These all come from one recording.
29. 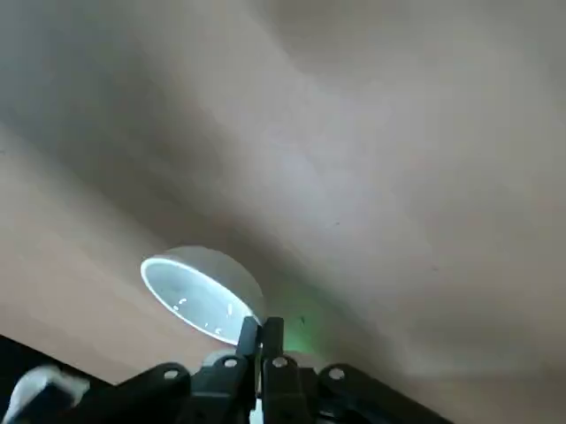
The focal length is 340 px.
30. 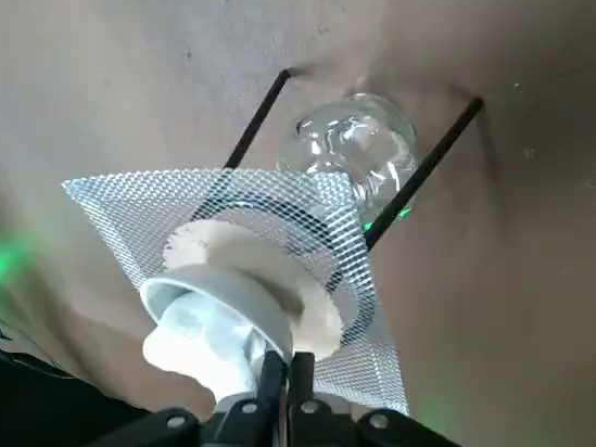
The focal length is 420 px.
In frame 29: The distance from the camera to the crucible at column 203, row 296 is 0.165 metres.
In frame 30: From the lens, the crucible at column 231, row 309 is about 0.141 metres away.
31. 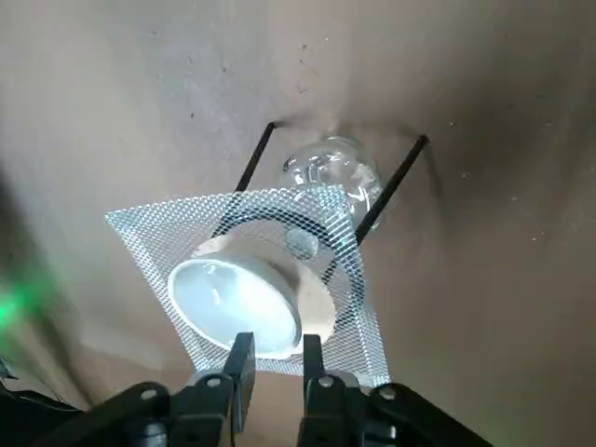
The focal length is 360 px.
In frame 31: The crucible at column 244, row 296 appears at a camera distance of 0.159 metres.
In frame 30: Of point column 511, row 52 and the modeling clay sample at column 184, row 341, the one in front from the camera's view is the modeling clay sample at column 184, row 341.
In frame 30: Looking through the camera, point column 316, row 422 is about 0.101 metres away.
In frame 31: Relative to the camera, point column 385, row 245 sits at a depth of 0.297 metres.
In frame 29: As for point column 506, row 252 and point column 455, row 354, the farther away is point column 455, row 354.
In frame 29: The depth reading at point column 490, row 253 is 0.286 metres.
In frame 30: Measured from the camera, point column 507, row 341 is 0.303 metres away.
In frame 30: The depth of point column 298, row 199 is 0.133 metres.
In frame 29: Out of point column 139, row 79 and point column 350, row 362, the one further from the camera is point column 350, row 362.
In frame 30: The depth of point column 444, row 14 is 0.193 metres.
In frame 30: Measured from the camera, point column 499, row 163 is 0.224 metres away.
